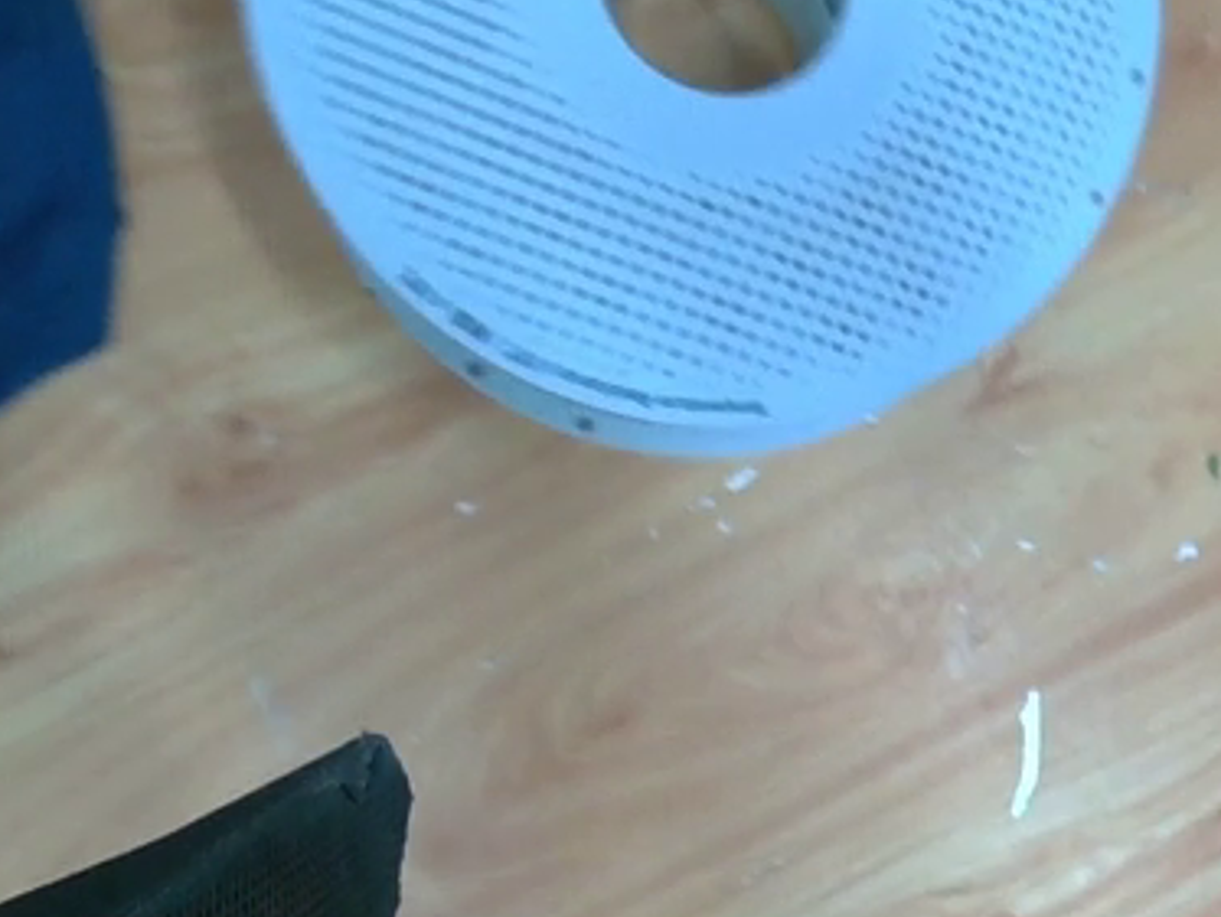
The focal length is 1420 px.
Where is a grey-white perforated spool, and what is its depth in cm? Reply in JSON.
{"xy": [693, 265], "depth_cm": 30.1}
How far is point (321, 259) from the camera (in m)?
0.351
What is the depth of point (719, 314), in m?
0.302
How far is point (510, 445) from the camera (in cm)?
35.9
